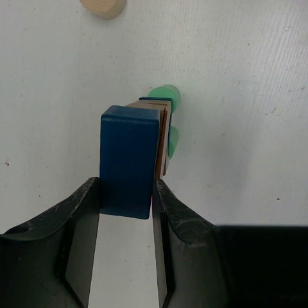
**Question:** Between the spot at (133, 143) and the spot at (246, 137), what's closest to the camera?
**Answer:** Looks like the spot at (133, 143).

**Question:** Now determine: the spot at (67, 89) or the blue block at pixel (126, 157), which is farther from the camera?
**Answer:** The more distant is the spot at (67, 89).

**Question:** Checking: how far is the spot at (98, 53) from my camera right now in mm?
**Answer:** Somewhere near 292 millimeters.

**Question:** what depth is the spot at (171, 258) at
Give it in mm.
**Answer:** Maybe 73 millimeters.

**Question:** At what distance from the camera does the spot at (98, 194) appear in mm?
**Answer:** 137 millimeters or so.

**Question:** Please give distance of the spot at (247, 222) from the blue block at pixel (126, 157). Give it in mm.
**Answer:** That's roughly 246 millimeters.

